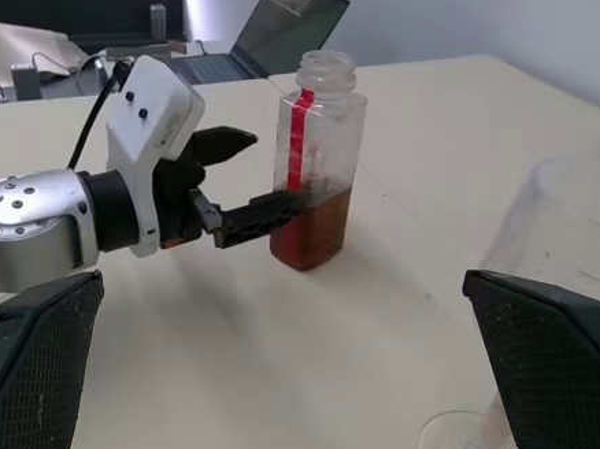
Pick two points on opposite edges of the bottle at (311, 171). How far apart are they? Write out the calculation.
Physical size ≈ 15.7 cm
Edge pixels: (296, 268), (332, 51)
Size in pixels = √((332 − 296)² + (268 − 51)²) = 220 px
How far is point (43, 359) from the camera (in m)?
0.074
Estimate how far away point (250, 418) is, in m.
0.310
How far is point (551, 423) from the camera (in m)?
0.078
